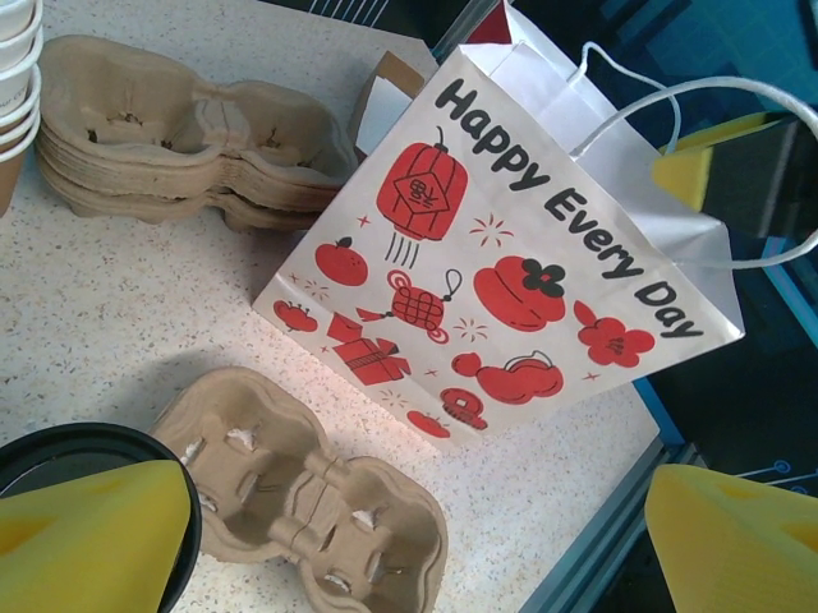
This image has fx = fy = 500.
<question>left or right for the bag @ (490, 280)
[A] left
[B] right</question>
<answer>[B] right</answer>
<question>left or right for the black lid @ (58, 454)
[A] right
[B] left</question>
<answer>[B] left</answer>
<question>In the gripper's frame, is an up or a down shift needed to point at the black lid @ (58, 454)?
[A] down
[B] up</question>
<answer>[A] down</answer>
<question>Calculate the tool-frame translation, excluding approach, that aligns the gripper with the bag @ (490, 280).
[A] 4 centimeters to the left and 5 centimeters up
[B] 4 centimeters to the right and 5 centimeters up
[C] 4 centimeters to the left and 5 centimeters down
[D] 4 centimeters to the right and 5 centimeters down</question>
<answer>[D] 4 centimeters to the right and 5 centimeters down</answer>
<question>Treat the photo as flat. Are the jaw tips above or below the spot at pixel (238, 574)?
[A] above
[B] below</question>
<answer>[A] above</answer>
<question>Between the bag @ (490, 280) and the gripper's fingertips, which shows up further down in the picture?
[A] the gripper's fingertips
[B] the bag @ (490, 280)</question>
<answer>[A] the gripper's fingertips</answer>
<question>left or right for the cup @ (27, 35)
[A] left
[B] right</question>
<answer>[A] left</answer>
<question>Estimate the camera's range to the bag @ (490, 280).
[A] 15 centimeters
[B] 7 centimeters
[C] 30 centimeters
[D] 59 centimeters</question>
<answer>[C] 30 centimeters</answer>
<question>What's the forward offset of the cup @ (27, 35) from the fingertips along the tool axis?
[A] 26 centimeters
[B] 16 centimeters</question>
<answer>[B] 16 centimeters</answer>
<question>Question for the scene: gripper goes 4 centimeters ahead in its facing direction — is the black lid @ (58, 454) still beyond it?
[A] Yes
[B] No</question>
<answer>[A] Yes</answer>
